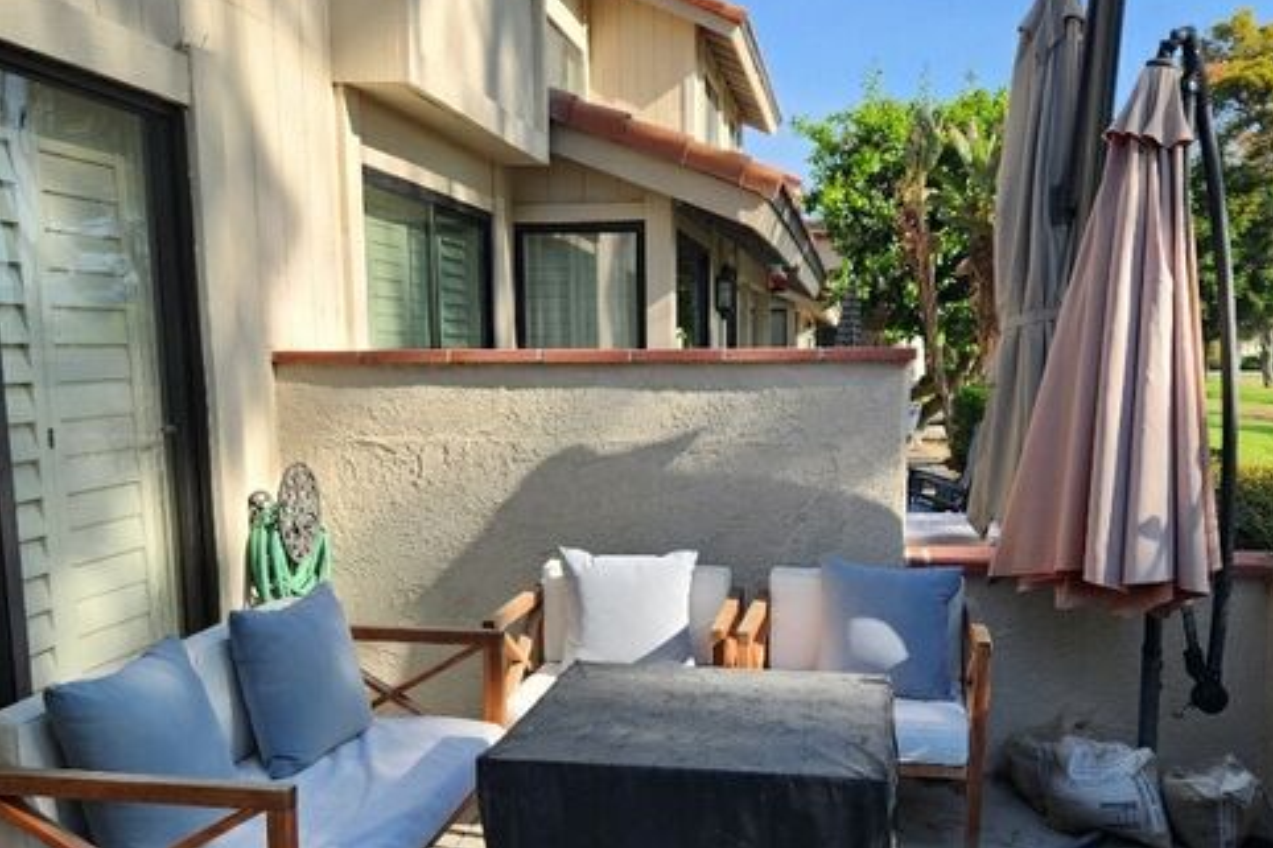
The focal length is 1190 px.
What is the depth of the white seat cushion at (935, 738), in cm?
433.2
